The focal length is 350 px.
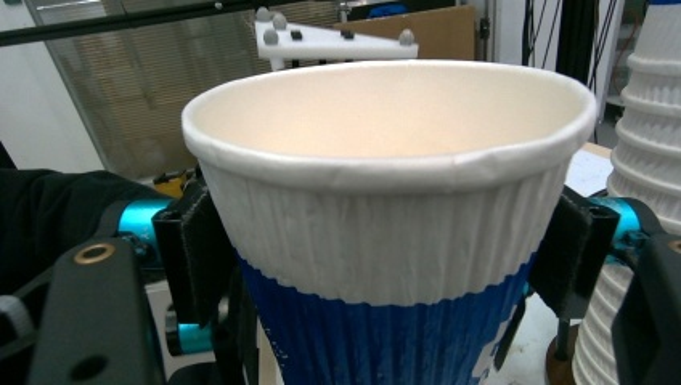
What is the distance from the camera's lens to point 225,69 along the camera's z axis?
82.39 inches

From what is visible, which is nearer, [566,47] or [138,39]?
[566,47]

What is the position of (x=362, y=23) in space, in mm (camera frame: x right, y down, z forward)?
(111, -864, 1780)

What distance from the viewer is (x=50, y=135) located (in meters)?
1.967

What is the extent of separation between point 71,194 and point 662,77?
0.398 metres

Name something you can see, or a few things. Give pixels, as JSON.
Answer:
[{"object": "cup", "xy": [386, 241]}]

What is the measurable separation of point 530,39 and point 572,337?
127.9 cm

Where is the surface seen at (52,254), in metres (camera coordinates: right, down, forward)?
(-0.247, 0.053, 0.297)

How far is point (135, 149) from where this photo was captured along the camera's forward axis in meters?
2.124

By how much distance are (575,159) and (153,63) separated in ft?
7.031

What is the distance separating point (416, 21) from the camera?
1783 mm

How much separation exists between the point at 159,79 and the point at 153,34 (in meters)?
0.240

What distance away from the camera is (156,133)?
2.119 metres

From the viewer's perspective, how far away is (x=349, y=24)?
179.2cm

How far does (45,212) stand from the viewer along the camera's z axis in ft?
0.962

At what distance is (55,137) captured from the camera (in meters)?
1.976

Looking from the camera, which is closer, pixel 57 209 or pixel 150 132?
pixel 57 209

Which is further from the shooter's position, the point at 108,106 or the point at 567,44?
the point at 108,106
